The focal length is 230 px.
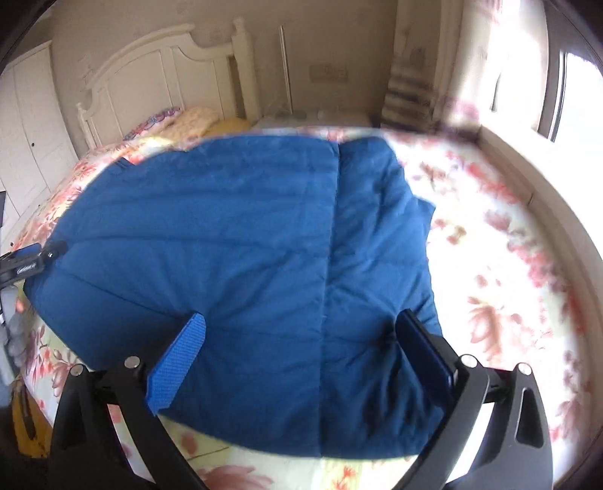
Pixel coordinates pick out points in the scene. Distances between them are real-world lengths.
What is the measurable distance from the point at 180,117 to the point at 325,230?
1140 millimetres

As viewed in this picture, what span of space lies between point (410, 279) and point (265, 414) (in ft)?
0.364

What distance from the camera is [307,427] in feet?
0.278

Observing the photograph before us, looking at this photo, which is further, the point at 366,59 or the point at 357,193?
the point at 366,59

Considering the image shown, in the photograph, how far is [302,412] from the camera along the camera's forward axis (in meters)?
0.090

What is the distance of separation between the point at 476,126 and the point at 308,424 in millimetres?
550

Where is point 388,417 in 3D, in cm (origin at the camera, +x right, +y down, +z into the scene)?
(4.3, 8.2, 8.5)

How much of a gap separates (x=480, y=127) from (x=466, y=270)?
0.392 metres

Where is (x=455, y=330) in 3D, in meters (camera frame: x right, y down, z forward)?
(0.109, 0.058, 0.131)

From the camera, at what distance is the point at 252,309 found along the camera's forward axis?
0.122 meters

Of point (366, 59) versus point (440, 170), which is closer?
point (440, 170)

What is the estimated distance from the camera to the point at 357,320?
0.383ft

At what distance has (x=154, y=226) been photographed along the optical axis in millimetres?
164

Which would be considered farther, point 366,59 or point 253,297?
point 366,59

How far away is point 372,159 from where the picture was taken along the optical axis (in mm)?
204

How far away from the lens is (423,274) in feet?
0.436

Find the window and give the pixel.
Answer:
(573,87)

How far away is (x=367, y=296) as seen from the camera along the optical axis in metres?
0.122
